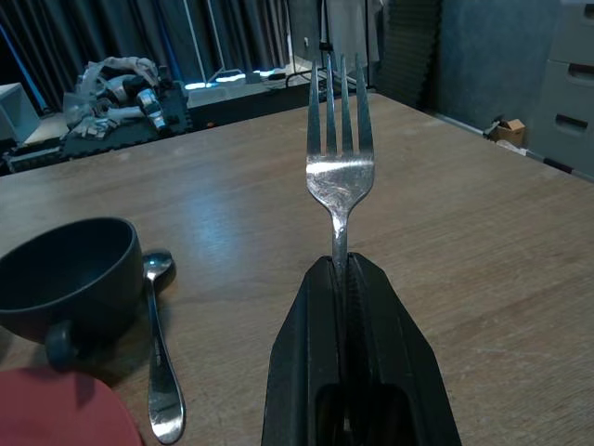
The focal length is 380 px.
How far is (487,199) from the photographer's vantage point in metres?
0.332

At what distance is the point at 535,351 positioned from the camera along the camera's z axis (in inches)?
7.95

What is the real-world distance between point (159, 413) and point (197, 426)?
0.079 ft

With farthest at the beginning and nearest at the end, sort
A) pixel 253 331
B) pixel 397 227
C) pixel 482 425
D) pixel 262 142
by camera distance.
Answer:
pixel 262 142
pixel 397 227
pixel 253 331
pixel 482 425

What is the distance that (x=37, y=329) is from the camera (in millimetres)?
202

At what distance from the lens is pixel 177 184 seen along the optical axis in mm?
452

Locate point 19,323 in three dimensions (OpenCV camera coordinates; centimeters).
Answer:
(-14.9, 5.4, 19.8)

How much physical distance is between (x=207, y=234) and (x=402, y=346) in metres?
0.293

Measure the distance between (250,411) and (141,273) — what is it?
116 mm

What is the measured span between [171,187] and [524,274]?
37.2 cm

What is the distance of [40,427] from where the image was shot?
18.5 cm

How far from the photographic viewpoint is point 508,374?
193 millimetres

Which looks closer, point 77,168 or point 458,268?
point 458,268

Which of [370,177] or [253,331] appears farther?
[253,331]

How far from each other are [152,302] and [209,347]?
0.200 ft

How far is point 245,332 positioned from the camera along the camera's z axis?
0.239 m

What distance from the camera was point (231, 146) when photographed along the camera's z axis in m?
0.540

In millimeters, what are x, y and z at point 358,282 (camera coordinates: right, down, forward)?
(14, 14, 87)

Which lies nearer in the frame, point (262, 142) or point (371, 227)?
point (371, 227)

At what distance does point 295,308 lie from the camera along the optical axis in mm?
83

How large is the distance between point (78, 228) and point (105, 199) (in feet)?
0.608

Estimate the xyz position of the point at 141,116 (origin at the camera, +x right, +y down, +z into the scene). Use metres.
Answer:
(-0.638, -0.424, 1.510)

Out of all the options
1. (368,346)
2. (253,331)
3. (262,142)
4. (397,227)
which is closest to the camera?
(368,346)
